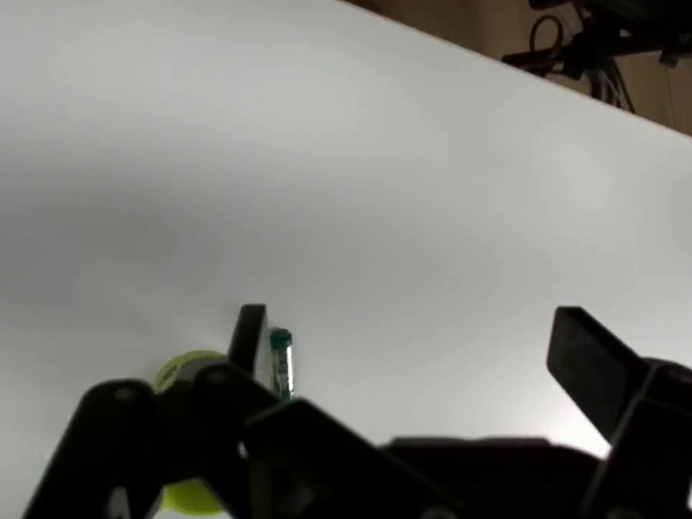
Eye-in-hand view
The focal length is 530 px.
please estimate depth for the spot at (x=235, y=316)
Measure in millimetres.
443
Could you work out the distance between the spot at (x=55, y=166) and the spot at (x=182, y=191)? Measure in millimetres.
89
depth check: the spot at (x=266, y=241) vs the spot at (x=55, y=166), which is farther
spot at (x=266, y=241)
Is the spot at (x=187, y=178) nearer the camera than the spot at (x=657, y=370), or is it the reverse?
spot at (x=657, y=370)
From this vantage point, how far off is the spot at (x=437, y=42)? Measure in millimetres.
435
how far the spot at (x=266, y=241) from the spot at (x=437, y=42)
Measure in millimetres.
213
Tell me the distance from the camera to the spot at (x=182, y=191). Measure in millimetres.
397
